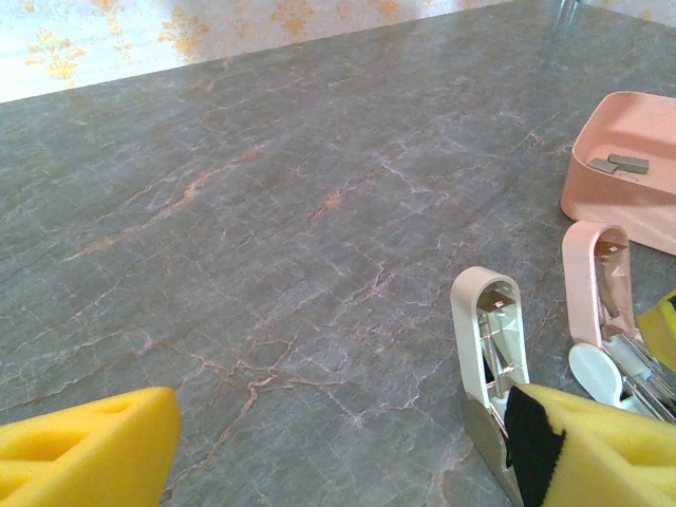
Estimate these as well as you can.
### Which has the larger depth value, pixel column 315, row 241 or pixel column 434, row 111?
pixel column 434, row 111

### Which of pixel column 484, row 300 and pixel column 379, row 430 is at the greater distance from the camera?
pixel column 379, row 430

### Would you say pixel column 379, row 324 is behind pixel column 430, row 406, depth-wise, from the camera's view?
yes

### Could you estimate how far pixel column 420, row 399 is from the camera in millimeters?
196

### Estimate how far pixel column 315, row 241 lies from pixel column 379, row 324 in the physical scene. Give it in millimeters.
78

